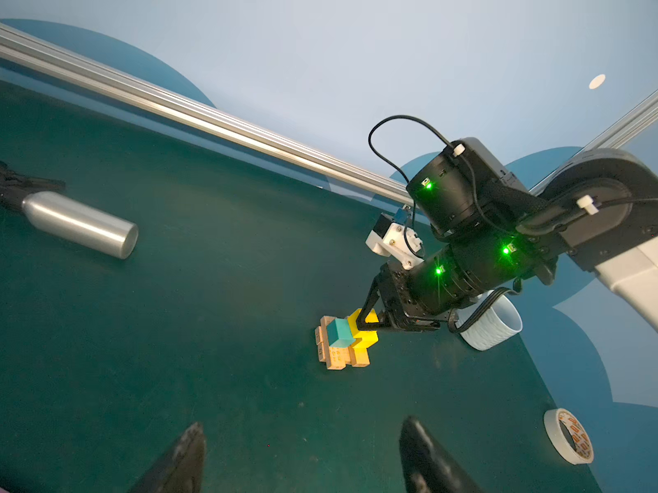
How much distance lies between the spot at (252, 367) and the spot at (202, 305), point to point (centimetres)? 10.5 centimetres
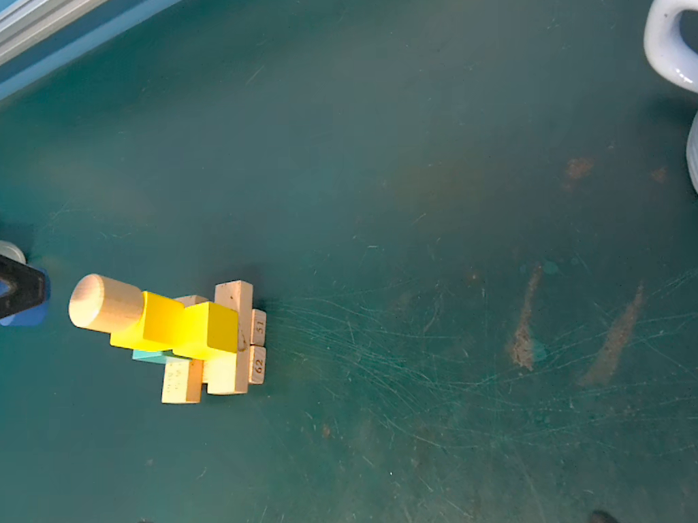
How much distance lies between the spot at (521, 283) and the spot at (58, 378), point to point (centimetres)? 44.2 centimetres
